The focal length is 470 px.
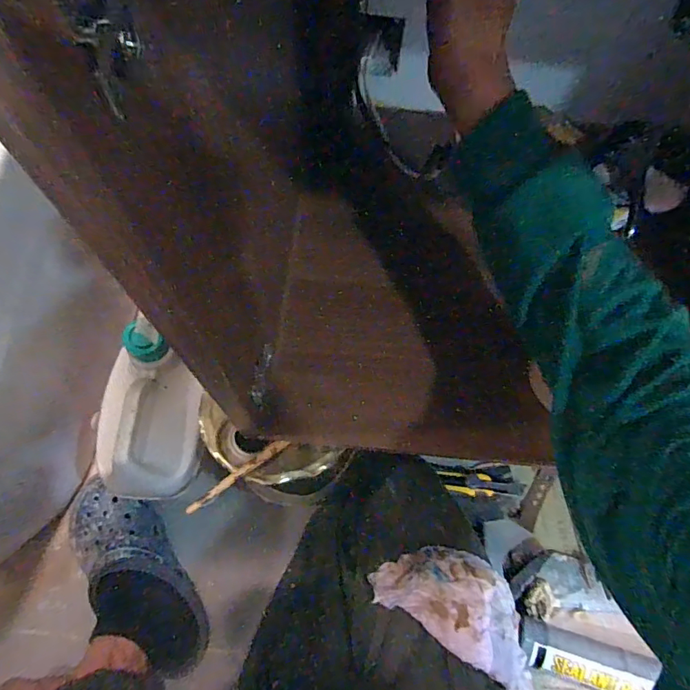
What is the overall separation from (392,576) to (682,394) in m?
0.33

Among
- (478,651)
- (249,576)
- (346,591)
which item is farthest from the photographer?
(249,576)

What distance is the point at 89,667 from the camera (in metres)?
0.43

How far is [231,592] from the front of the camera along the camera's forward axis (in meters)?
0.58

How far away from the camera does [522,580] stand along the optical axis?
0.60 m

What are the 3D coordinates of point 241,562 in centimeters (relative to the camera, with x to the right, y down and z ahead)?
(-13.4, 28.1, 59.2)

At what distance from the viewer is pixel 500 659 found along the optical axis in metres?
0.44

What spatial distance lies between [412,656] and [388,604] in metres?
0.06

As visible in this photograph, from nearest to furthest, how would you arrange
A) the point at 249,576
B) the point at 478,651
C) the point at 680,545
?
the point at 680,545 < the point at 478,651 < the point at 249,576

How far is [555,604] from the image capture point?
574 millimetres

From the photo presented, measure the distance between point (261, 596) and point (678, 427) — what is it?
0.51m

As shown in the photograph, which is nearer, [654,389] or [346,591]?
[654,389]

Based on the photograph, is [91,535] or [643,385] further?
[91,535]

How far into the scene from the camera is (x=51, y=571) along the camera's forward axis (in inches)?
22.48

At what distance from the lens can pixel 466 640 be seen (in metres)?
0.43

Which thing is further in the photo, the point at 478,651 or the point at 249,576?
the point at 249,576

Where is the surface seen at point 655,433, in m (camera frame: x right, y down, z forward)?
(0.186, 0.054, 0.282)

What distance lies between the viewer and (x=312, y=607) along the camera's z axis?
0.53m

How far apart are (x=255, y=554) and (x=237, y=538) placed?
0.101 ft

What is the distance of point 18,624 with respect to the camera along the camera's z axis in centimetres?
55.3

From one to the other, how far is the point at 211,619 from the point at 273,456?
10.79 inches

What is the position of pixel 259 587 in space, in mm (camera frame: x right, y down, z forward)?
(-109, 310, 585)

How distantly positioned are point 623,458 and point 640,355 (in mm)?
66
